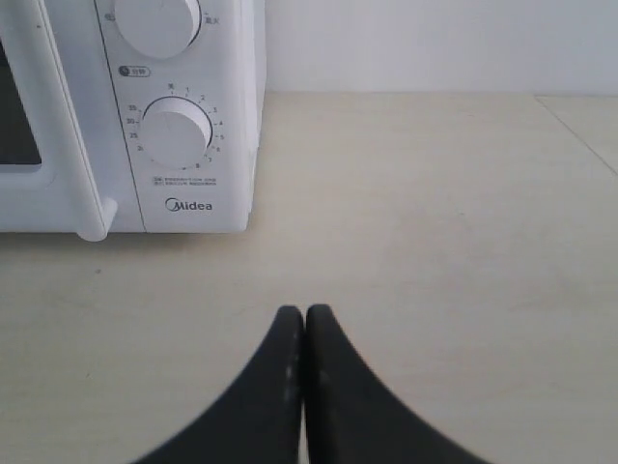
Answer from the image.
**Question:** Depth estimate for pixel (235, 194), please.
**Answer:** 36.6 cm

**Question:** What is the true 3D distance from pixel (76, 129) to pixel (421, 163)?
**Answer:** 34.8 cm

**Question:** what depth is pixel (76, 129) at
**Answer:** 29.6 cm

**Question:** Ranking pixel (595, 104) and pixel (177, 55) by distance from the camera, which comes out farther?
**Answer:** Pixel (595, 104)

**Question:** Relative to the camera, is pixel (421, 163) nearer than pixel (547, 390)? Yes or no?
**Answer:** No

